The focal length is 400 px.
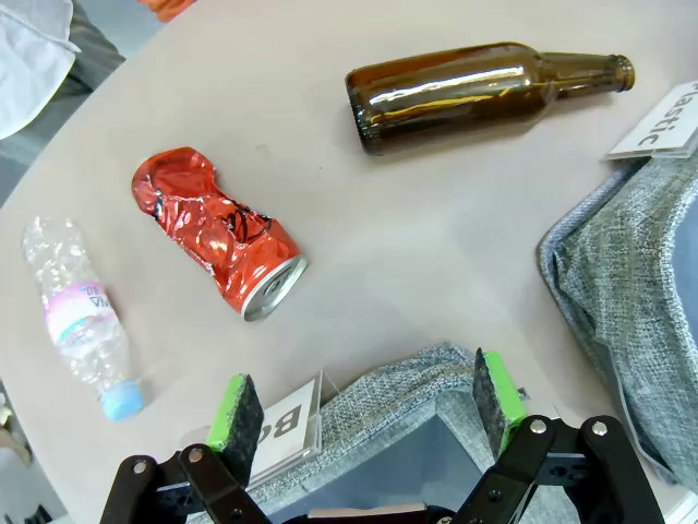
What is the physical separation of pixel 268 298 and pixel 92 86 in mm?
563

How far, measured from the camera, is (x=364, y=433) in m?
0.160

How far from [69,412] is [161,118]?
0.878 feet

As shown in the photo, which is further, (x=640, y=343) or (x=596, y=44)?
(x=596, y=44)

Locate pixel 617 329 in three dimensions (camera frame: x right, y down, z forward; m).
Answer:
(0.127, 0.029, 0.157)

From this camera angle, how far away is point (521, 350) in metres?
0.228

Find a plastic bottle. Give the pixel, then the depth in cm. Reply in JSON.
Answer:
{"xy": [82, 317], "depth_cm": 22.4}

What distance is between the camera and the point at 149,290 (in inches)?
10.53

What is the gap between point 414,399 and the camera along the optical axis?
0.162 meters

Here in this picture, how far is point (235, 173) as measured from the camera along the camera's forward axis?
0.265 meters

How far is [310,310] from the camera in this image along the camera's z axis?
9.79 inches

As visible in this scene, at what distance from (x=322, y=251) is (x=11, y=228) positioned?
342 millimetres

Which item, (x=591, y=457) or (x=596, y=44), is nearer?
(x=591, y=457)

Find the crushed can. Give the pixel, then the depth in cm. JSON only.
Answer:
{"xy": [219, 234], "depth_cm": 21.6}

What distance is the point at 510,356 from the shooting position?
229 mm

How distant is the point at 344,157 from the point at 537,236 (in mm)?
135

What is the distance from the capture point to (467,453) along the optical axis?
22.0cm

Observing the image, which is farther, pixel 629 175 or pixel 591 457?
pixel 629 175

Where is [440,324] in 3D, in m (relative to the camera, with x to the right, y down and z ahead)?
(0.055, 0.035, 0.237)

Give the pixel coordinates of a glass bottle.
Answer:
(480, 92)

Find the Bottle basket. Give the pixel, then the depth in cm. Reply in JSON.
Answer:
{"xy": [407, 376], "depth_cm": 19.2}
